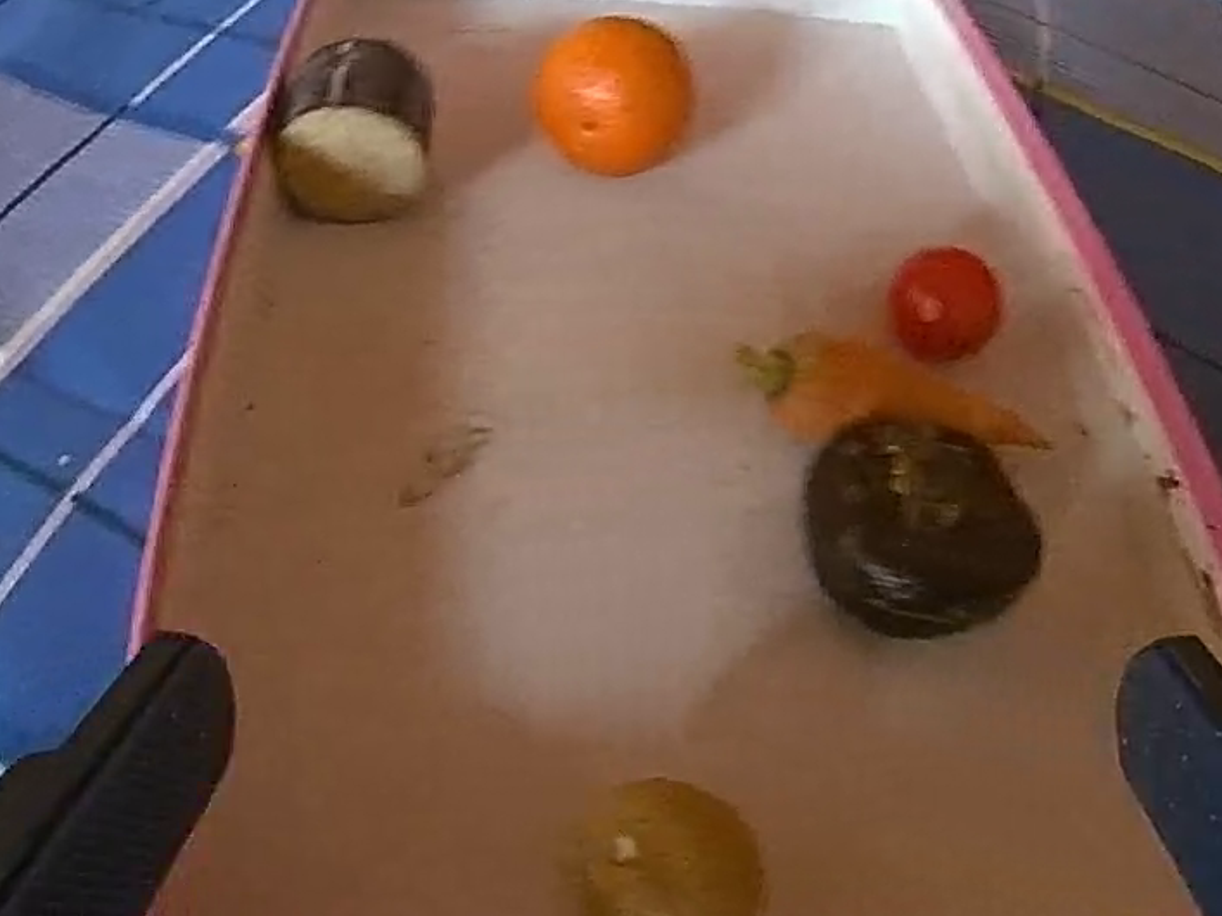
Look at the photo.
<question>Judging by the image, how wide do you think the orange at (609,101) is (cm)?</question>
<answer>3.7 cm.</answer>
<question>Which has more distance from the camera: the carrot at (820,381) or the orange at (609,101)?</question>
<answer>The orange.</answer>
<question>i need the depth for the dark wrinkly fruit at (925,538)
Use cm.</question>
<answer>17.1 cm.</answer>
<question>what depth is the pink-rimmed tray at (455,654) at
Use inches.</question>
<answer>6.7 in.</answer>
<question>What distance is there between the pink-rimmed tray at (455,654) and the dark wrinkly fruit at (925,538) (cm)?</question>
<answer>8.1 cm.</answer>
